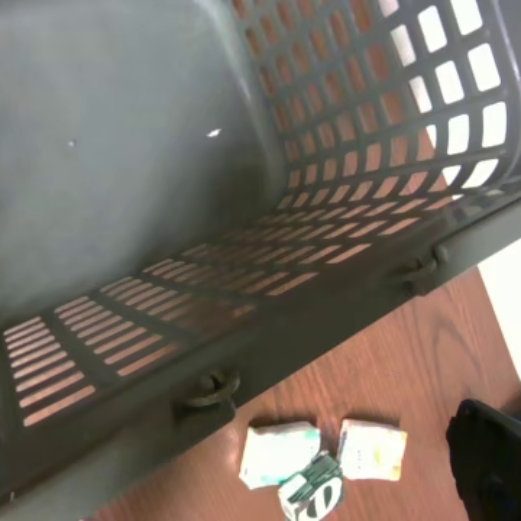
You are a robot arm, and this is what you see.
For this image, determine the depth of the basket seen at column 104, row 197.
[1] 229 millimeters [2] 391 millimeters
Answer: 2
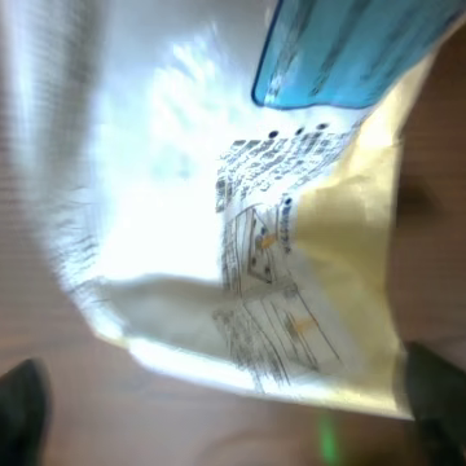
For this image, determine the depth of the snack bag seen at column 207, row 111.
[1] 204 millimeters [2] 134 millimeters [3] 311 millimeters
Answer: 2
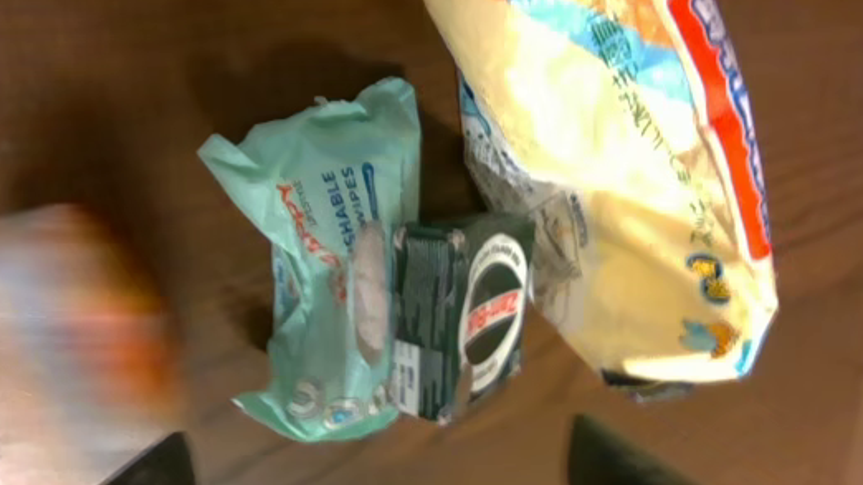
For this image, determine the depth of the teal packet seen at column 318, row 176.
[1] 86 millimeters [2] 45 millimeters [3] 163 millimeters
Answer: 3
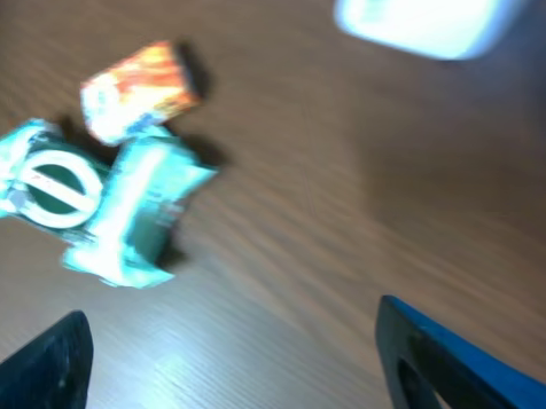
For this image, determine the depth of the teal packet seen at column 156, row 174.
[1] 143 millimeters [2] 250 millimeters
Answer: 2
